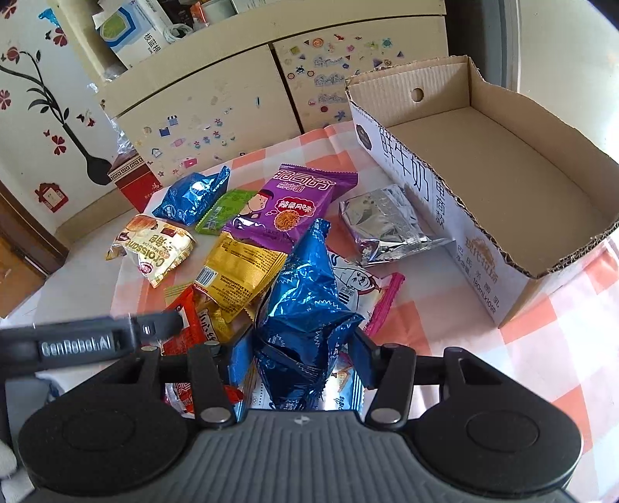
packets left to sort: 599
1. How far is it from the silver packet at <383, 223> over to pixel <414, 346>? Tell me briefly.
About 9.5 centimeters, straight-line.
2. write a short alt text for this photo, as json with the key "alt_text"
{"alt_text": "a black gripper over a pile of colourful snack packets on a checked cloth"}
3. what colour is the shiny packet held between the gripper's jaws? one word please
blue
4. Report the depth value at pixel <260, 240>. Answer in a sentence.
The depth is 24.2 centimeters.
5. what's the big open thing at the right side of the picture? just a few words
an empty cardboard box
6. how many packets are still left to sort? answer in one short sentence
there are 599 packets left to sort.
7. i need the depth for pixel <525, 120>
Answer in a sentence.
I'd estimate 22.7 centimeters.
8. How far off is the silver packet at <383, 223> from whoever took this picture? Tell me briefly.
Roughly 21.3 centimeters.
